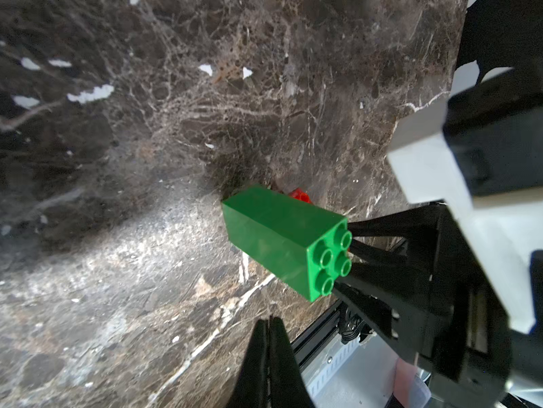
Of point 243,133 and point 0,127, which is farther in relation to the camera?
point 243,133

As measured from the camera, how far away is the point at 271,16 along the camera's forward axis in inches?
5.83

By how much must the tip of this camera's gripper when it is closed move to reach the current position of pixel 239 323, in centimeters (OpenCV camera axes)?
(-2.6, 4.7, 10.0)

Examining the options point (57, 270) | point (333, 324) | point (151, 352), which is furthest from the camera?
point (333, 324)

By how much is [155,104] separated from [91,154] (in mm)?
38

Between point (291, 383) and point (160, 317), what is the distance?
0.12m

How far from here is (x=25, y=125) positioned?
8.7 cm

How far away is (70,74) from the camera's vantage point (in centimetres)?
9.2

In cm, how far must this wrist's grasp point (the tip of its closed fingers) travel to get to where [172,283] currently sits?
7.9

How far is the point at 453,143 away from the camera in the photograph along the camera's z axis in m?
0.07

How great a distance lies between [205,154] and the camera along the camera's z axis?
14.1 cm

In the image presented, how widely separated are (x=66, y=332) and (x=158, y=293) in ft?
0.15

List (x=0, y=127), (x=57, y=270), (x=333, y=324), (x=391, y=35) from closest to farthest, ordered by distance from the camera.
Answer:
1. (x=0, y=127)
2. (x=57, y=270)
3. (x=391, y=35)
4. (x=333, y=324)

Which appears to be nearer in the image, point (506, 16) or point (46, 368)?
point (46, 368)

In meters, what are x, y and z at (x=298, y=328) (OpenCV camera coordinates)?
(0.030, 0.132, 0.264)

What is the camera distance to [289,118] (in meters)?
0.18

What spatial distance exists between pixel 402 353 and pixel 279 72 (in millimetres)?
176

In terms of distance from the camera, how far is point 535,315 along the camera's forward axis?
95mm

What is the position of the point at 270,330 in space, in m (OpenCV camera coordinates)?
(0.000, 0.043, 0.085)

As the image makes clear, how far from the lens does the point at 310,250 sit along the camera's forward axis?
0.10m

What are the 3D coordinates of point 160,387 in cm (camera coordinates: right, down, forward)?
(-7.8, 11.9, 15.9)

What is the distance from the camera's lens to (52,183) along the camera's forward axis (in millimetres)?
97

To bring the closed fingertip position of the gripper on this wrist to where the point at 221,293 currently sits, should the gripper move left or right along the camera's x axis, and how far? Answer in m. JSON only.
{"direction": "left", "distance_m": 0.036}

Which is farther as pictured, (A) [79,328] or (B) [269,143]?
(B) [269,143]

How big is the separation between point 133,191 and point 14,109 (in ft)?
0.17

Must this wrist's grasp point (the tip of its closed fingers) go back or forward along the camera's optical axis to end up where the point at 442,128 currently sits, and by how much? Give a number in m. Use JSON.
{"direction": "back", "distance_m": 0.027}

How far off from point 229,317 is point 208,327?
0.02 meters
